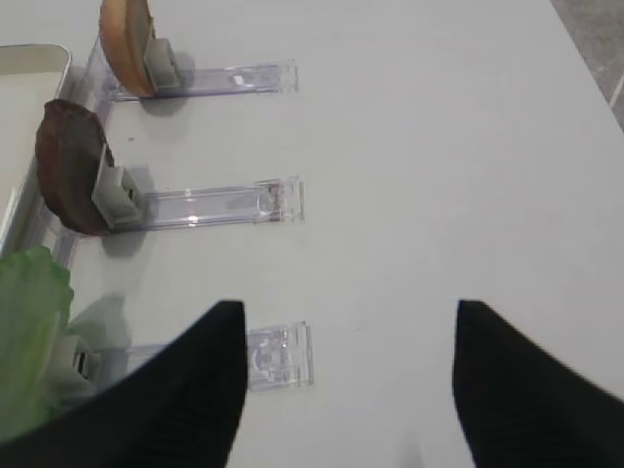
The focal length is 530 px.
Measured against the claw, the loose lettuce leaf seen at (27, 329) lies left.
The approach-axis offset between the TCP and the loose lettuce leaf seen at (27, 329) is 13.4cm.
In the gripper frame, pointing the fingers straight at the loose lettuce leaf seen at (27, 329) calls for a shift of 16.6cm to the left and 8.3cm down.
